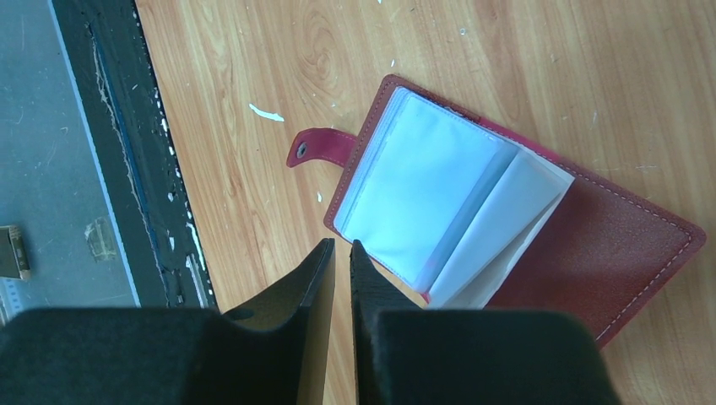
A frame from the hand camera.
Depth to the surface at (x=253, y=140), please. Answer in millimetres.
266
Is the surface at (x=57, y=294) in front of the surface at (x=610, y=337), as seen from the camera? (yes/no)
no
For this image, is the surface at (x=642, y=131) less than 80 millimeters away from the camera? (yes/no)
no
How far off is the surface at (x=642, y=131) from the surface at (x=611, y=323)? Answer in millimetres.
87
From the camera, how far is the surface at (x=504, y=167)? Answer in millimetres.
174
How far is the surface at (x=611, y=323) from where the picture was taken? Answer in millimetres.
166
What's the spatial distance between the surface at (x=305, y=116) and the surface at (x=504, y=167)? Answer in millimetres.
130
